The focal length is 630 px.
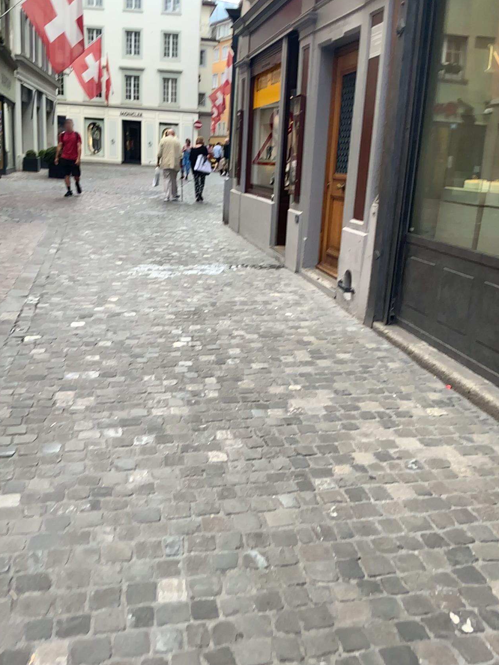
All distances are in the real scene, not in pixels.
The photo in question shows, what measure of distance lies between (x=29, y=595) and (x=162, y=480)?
759 millimetres

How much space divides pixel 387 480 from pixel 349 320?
94.2 inches

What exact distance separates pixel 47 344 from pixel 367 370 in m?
2.15

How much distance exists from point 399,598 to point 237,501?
744 millimetres

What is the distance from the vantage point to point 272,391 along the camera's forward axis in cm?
365

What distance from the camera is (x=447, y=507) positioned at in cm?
251

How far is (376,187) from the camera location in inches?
181

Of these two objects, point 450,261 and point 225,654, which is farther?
point 450,261

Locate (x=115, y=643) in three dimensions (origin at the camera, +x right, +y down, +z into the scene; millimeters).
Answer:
(-371, 862, 1788)

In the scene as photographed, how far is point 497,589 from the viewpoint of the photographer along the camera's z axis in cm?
204

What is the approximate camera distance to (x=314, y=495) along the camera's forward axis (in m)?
2.55

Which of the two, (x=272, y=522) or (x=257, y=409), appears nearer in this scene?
(x=272, y=522)

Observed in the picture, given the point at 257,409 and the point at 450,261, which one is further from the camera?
the point at 450,261

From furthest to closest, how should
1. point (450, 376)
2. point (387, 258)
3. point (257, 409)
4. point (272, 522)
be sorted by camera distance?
point (387, 258)
point (450, 376)
point (257, 409)
point (272, 522)

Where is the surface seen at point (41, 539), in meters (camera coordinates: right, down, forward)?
(-0.72, 0.72, 2.24)

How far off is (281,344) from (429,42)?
2384 mm

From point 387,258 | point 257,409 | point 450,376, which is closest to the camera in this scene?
point 257,409

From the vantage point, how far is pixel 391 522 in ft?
7.88

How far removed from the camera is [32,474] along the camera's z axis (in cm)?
267

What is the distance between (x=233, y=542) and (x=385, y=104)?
336cm

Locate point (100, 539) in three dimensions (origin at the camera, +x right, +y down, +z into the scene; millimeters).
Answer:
(-522, 727, 2250)

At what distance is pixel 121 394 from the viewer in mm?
3568

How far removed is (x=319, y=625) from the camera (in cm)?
187
